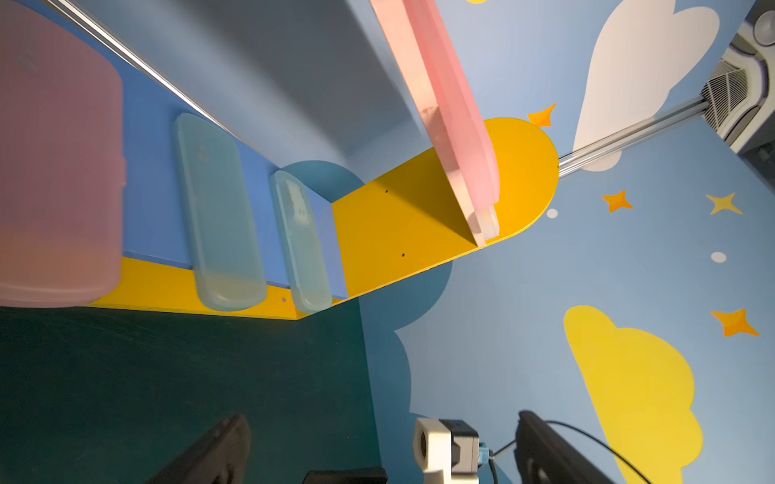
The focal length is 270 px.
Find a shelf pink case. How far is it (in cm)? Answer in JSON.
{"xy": [63, 175], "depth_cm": 18.9}
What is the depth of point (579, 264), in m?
0.651
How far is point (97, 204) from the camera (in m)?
0.201
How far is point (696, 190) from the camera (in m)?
0.586
